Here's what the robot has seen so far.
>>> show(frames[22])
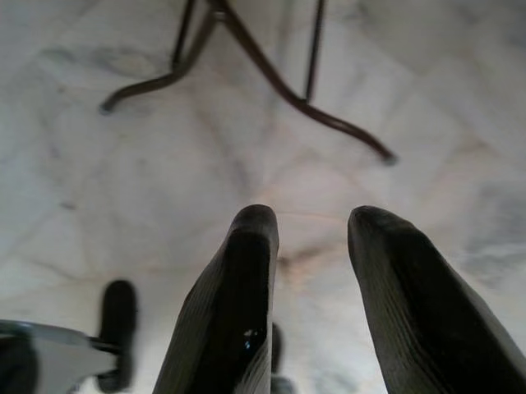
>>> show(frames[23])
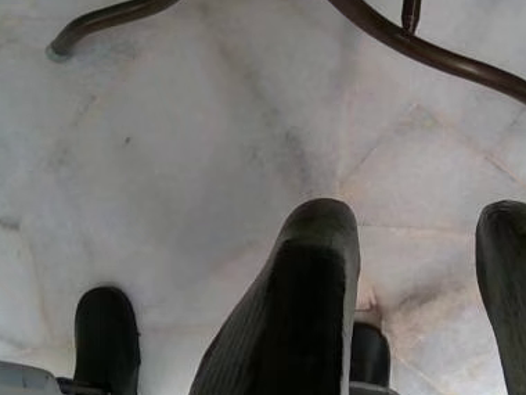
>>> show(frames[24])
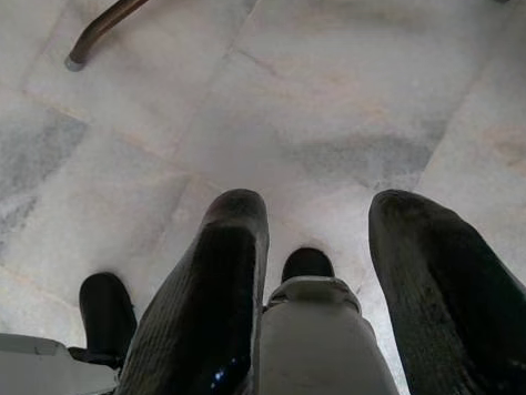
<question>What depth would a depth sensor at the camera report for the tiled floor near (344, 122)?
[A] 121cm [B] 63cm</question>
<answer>B</answer>
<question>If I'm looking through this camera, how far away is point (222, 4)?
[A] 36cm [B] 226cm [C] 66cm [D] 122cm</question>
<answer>C</answer>
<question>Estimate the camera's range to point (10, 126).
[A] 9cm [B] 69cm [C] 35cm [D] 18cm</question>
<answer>B</answer>
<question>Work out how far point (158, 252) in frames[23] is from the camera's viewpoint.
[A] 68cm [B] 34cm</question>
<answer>A</answer>
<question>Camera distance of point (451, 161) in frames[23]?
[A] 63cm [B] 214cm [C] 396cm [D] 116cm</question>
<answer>A</answer>
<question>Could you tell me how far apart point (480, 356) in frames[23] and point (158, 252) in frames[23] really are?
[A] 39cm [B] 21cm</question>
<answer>A</answer>
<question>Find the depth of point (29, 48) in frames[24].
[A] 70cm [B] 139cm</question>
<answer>A</answer>
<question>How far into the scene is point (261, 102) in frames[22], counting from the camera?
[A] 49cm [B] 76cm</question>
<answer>B</answer>
